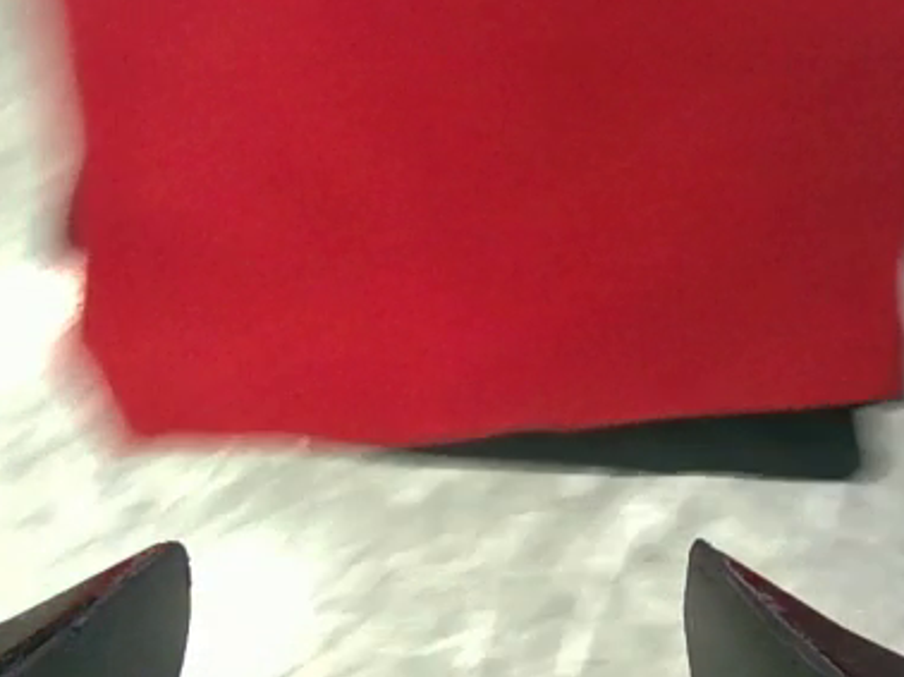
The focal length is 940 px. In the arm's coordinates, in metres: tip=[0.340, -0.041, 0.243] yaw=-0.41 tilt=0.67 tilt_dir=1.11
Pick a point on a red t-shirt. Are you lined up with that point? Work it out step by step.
Red t-shirt: pixel (496, 147)
Where the gripper would land if it went straight down: (436, 414)
Error right in the image ≈ 0.018 m
Error up in the image ≈ 0.079 m
Image right, in the arm's axes = (cos(yaw), sin(yaw)) = (cos(-0.41), sin(-0.41)) = (0.917, -0.399)
Image up, in the arm's axes = (-sin(yaw), cos(yaw)) = (0.399, 0.917)
Move = error right * image right + error up * image up = 0.018 * (0.917, -0.399) + 0.079 * (0.399, 0.917) = (0.048, 0.065) m
Goal = tip + move = (0.340, -0.041) + (0.048, 0.065) = (0.388, 0.024) m
Distance to move = sqrt(0.048^2 + 0.065^2) = 0.081 m
Lined up (within 0.02 m)? 0.081 >= 0.02, so no
